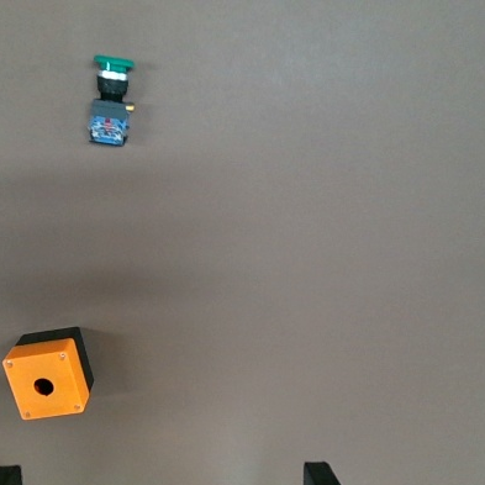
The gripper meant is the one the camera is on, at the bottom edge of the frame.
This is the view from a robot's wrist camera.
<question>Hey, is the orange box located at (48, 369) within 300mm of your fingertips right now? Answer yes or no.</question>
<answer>no</answer>
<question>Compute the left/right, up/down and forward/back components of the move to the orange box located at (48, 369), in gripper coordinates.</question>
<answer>142mm to the left; 56mm down; 342mm forward</answer>
